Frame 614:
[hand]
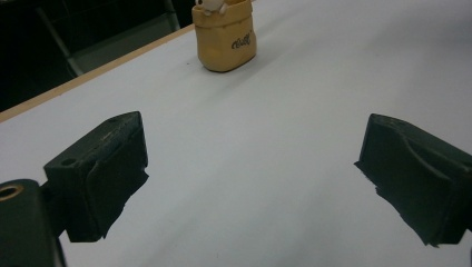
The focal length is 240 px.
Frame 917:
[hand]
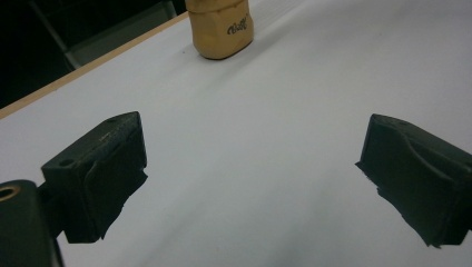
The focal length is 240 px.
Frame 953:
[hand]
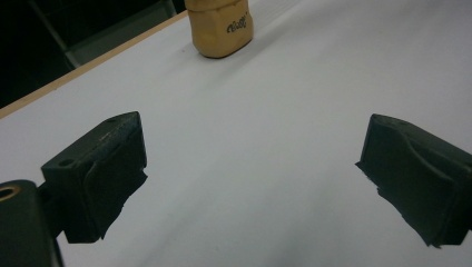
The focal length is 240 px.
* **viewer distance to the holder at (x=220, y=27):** 28.7 cm
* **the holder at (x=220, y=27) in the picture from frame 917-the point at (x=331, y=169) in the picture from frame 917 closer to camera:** the point at (x=331, y=169) in the picture from frame 917
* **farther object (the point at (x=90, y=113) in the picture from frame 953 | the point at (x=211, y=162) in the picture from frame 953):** the point at (x=90, y=113) in the picture from frame 953
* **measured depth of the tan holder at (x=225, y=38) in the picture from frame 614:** 29.9 cm
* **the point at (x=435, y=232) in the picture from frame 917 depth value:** 6.6 cm
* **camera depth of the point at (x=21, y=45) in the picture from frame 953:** 125.2 cm
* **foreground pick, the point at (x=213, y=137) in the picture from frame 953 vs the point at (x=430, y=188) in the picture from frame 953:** the point at (x=430, y=188) in the picture from frame 953
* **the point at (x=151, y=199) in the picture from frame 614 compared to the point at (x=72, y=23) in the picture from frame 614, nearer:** the point at (x=151, y=199) in the picture from frame 614
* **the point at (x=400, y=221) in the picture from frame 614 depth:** 14.4 cm
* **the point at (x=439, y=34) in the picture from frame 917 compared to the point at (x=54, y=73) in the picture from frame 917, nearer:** the point at (x=439, y=34) in the picture from frame 917
